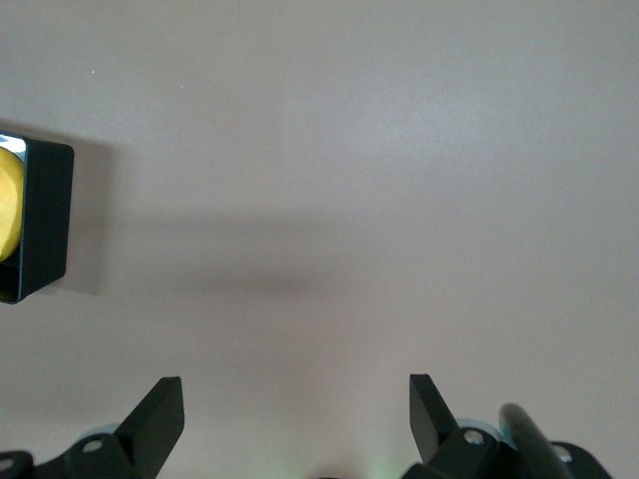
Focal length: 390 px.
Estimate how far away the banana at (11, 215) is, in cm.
55.6
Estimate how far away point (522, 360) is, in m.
0.624
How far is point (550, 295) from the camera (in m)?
0.600
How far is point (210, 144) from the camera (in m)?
0.592
